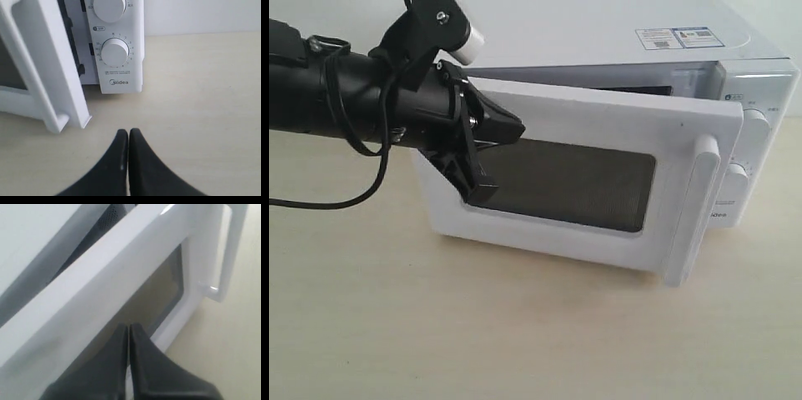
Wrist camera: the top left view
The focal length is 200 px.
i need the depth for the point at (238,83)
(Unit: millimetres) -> Around 431mm.
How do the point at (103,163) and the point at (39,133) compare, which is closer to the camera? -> The point at (103,163).
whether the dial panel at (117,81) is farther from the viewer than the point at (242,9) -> No.
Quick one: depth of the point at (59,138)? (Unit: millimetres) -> Around 339mm.
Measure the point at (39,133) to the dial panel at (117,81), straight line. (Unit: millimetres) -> Around 166mm.
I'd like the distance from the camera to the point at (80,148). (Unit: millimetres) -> Around 322mm.
